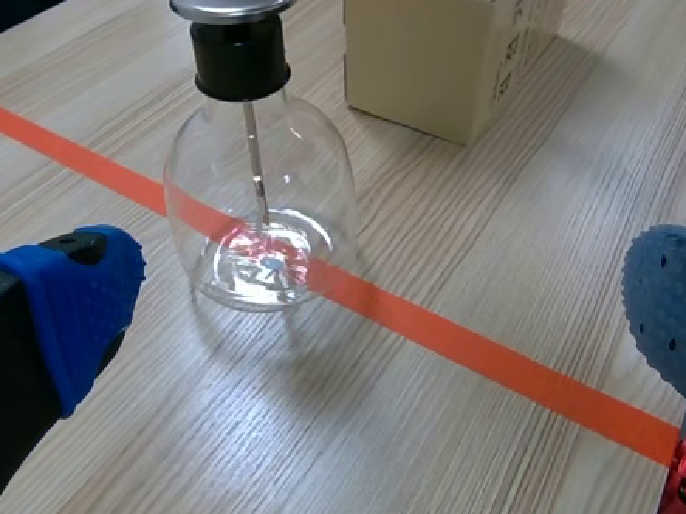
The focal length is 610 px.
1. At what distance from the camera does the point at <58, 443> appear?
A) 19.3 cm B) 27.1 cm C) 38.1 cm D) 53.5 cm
B) 27.1 cm
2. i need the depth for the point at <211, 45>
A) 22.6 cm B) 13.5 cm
A) 22.6 cm
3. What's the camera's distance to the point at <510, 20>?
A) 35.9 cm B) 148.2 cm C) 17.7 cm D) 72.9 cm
A) 35.9 cm
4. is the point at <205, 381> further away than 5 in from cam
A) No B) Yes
B) Yes
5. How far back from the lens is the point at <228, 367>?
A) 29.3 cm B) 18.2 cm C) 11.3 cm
A) 29.3 cm
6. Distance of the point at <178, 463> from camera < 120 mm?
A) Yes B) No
B) No
